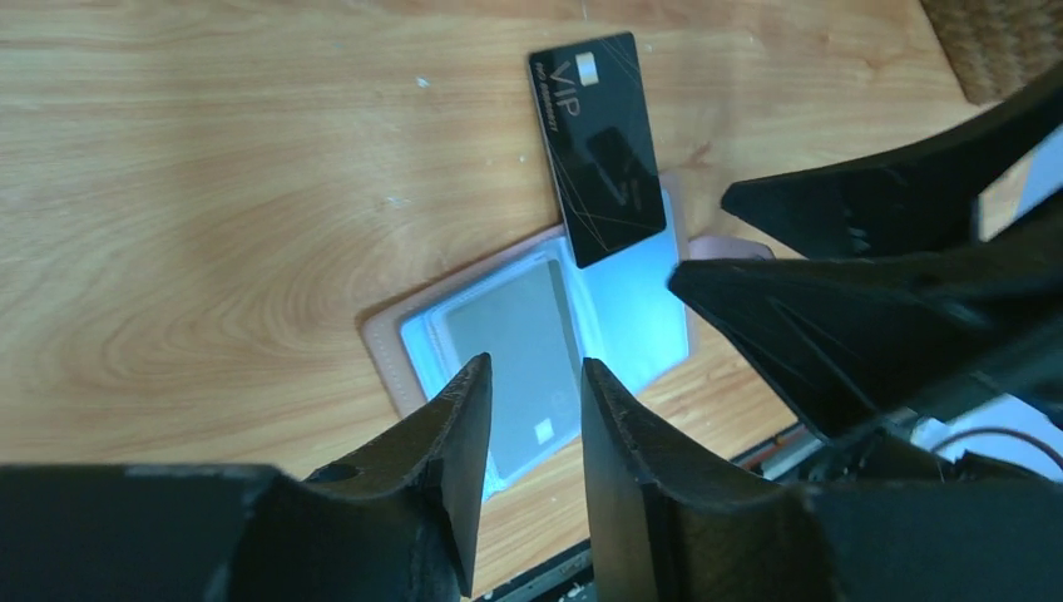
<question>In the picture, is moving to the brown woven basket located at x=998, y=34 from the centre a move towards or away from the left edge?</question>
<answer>Away from</answer>
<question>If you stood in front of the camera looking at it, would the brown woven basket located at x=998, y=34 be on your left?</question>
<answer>Yes</answer>
